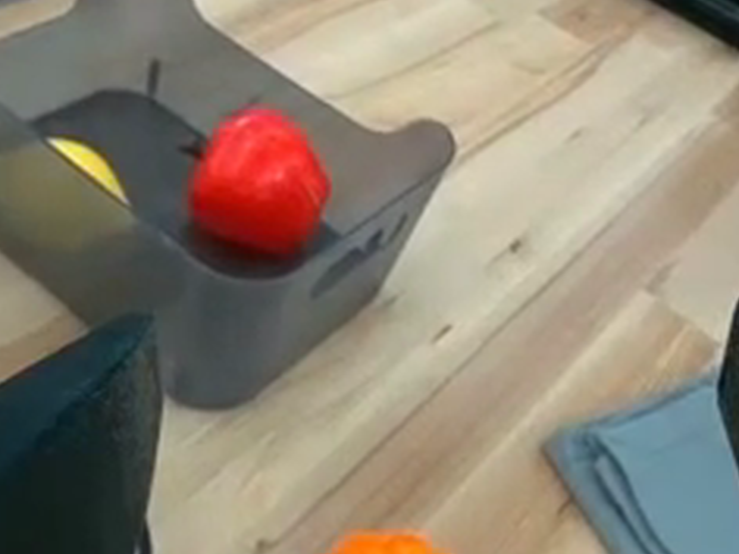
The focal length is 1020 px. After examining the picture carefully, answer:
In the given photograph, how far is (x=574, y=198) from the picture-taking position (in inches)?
21.35

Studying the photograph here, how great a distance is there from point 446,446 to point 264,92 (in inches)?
7.07

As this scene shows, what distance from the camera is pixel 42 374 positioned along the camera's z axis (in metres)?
0.09

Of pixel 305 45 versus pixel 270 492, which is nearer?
pixel 270 492

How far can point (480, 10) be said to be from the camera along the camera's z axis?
26.16 inches

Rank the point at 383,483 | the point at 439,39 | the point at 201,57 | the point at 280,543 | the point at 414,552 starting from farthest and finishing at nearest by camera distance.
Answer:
the point at 439,39 → the point at 201,57 → the point at 383,483 → the point at 280,543 → the point at 414,552

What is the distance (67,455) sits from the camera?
0.267ft

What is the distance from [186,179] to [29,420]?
0.40 metres

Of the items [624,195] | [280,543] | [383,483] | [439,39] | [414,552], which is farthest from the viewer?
[439,39]

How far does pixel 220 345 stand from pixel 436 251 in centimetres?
15.7

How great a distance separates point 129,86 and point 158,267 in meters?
0.19

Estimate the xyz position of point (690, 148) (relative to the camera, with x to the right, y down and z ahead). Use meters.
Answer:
(0.192, -0.077, 0.607)

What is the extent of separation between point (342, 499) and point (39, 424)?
0.31 m

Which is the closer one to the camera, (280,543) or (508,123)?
(280,543)

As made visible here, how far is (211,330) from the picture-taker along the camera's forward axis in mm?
352

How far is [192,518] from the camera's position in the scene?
357mm

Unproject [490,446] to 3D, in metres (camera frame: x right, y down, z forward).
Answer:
(0.047, 0.066, 0.413)

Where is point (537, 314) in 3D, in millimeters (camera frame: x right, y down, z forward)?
(76, 16, 472)

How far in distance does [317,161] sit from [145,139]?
93 millimetres

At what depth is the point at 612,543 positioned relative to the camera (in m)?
0.39

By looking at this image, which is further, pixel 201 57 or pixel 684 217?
pixel 684 217

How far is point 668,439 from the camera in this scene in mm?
419

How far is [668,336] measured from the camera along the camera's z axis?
19.08 inches
